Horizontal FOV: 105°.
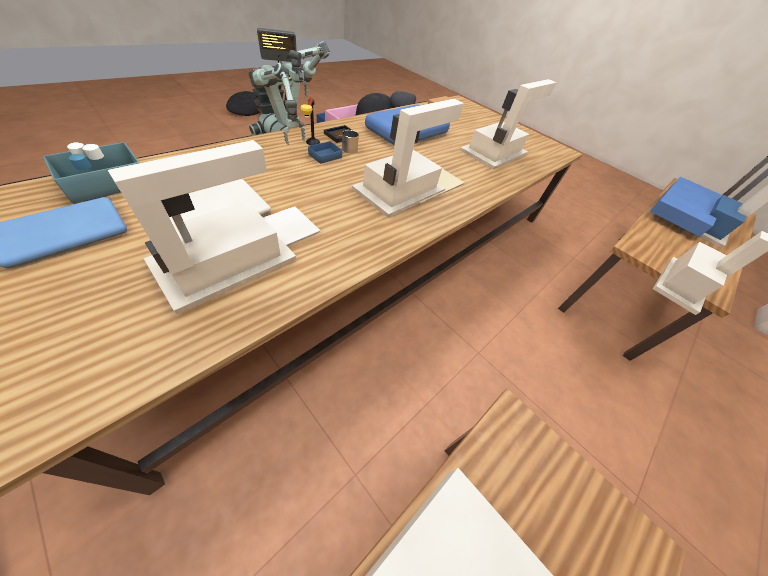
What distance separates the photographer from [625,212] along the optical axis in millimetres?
3894

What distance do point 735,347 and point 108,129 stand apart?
6.801 meters

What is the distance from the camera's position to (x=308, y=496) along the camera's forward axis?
152.1 cm

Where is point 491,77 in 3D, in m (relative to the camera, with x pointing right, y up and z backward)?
(2.014, 3.943, -5.527)

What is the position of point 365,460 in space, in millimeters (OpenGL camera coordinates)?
(-104, -970, -1660)

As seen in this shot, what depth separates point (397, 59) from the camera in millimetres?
6799

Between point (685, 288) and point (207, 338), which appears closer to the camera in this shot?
point (207, 338)

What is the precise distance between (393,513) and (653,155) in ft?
19.089

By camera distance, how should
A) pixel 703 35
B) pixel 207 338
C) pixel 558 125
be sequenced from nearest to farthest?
1. pixel 207 338
2. pixel 703 35
3. pixel 558 125

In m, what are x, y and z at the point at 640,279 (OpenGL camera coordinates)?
(2.642, 0.088, -3.039)

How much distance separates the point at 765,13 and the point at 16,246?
670.9 centimetres

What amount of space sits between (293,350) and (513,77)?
6053 mm

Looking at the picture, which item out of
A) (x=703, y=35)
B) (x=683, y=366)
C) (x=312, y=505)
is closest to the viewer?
(x=312, y=505)

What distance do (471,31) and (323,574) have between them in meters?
7.513

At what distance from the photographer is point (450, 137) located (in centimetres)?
273.1

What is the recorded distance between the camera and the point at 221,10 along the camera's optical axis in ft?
18.924

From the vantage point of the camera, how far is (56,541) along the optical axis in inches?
51.07

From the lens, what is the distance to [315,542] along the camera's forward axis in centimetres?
141.3

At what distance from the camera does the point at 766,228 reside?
3920 mm

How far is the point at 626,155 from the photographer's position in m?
4.622

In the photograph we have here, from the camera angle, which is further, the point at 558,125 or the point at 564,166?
the point at 558,125

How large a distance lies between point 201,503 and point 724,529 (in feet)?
9.430

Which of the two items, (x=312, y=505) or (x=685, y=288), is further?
(x=685, y=288)
